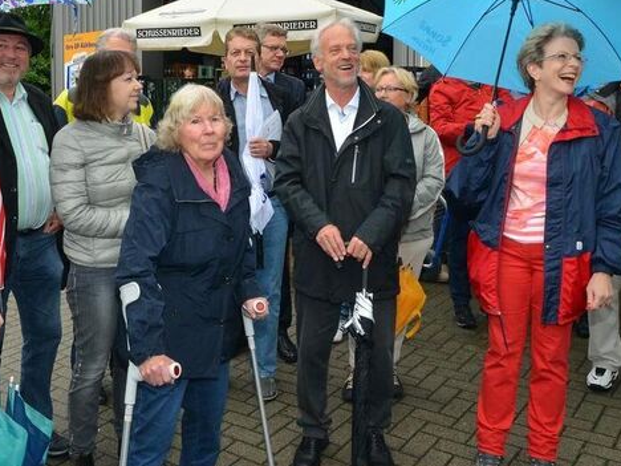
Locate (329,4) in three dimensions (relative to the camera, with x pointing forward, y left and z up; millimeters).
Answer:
(8803, -227, 2723)

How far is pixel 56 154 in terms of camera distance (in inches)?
132

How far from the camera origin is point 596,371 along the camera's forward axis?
5031mm

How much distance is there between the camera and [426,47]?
3.77 meters

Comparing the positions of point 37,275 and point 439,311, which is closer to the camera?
point 37,275

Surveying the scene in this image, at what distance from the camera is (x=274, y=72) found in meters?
5.21

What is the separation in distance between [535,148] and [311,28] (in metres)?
5.01

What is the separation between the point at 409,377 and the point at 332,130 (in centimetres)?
224

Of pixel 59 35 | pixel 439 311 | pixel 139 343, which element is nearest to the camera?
pixel 139 343

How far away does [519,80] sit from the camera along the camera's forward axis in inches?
151

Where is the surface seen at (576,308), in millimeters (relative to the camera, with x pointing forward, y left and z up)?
(3499, -1241, -353)

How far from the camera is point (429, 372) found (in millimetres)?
5303

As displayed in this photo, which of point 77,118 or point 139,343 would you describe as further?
point 77,118

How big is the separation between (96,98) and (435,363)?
3280 mm

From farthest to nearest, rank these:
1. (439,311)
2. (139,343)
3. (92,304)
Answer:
1. (439,311)
2. (92,304)
3. (139,343)

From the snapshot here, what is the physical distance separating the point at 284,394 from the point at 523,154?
223cm

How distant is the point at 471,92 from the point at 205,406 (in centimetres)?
399

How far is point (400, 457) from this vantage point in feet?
13.1

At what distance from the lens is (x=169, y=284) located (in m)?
2.87

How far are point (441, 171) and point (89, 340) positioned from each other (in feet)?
7.51

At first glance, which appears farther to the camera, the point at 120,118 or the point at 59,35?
the point at 59,35

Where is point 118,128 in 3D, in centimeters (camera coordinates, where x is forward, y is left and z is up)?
(347, 91, 50)

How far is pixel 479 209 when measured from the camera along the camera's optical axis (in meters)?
3.70
